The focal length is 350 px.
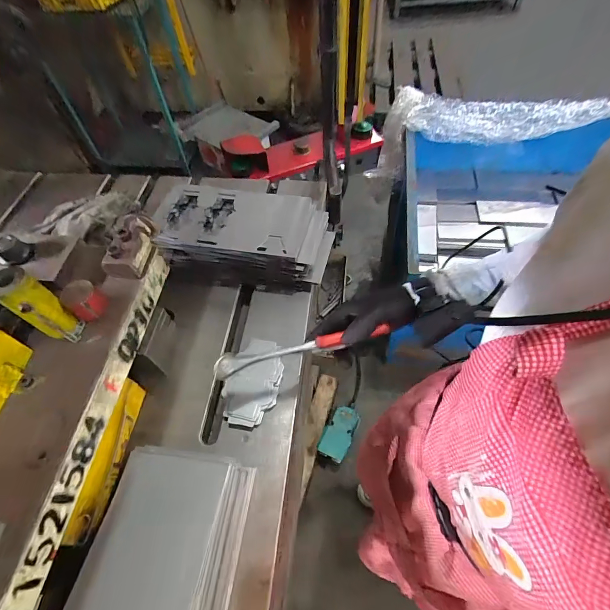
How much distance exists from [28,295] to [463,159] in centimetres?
176.3

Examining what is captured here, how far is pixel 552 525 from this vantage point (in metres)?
0.195

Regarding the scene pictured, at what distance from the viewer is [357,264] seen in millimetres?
2039

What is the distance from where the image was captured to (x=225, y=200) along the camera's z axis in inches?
25.14

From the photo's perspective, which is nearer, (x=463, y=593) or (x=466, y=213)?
(x=463, y=593)

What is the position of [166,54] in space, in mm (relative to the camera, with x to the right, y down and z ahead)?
(-913, -1648, 2297)

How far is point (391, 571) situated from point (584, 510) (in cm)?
51.4

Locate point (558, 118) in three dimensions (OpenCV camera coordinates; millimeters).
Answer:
(1017, -747, 1401)

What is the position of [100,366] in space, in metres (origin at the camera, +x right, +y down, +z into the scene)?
(-0.240, 0.072, 0.411)

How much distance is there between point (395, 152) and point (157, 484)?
56.08 inches

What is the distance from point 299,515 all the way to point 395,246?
1146 mm

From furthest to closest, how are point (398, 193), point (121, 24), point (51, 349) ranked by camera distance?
point (121, 24) > point (398, 193) > point (51, 349)

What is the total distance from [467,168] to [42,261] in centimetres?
173.6

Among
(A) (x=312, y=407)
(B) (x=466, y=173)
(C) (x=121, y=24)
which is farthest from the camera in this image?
(C) (x=121, y=24)

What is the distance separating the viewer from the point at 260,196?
0.630 metres

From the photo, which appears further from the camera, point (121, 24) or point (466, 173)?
point (121, 24)

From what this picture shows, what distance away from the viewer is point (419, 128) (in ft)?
4.774

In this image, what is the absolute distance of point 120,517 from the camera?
43.0cm

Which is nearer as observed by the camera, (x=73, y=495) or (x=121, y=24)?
(x=73, y=495)

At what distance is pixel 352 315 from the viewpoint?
44.5 cm

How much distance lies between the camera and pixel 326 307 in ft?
2.955

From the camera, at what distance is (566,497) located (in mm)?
190

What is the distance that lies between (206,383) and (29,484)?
0.235m
